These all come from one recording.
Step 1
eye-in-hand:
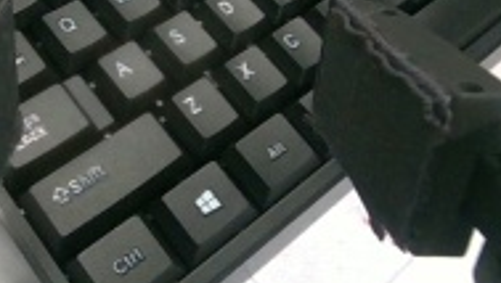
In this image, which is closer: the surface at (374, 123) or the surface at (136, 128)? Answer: surface at (374, 123)
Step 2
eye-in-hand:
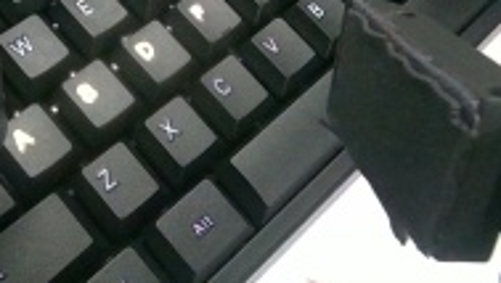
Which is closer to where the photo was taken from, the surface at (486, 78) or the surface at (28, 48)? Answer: surface at (486, 78)
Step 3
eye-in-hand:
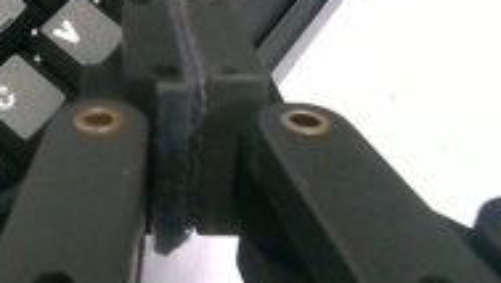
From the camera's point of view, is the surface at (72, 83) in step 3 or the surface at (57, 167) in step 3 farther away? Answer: surface at (72, 83) in step 3
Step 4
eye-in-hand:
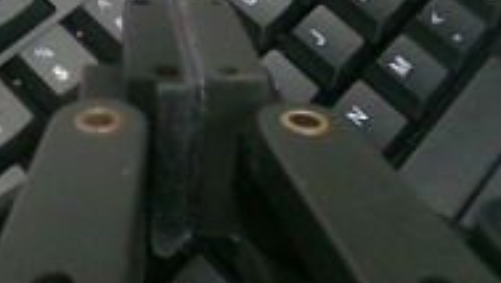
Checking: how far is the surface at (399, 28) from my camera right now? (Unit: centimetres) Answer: 15.5
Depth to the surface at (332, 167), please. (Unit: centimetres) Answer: 7.4
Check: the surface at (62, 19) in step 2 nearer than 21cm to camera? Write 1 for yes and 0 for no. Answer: 1
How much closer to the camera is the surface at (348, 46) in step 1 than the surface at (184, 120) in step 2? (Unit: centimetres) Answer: 3.3
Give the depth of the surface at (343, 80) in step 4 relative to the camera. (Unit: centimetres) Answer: 14.2
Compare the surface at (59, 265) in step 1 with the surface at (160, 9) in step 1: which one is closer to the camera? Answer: surface at (59, 265) in step 1
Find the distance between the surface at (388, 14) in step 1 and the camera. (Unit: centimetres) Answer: 10.6
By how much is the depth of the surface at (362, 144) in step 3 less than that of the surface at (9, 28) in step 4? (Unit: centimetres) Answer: 4.0
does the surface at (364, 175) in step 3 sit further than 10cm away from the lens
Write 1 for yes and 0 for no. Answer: 0
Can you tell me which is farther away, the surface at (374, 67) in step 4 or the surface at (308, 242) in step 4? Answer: surface at (374, 67) in step 4
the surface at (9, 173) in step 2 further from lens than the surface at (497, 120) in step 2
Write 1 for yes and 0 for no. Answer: 1
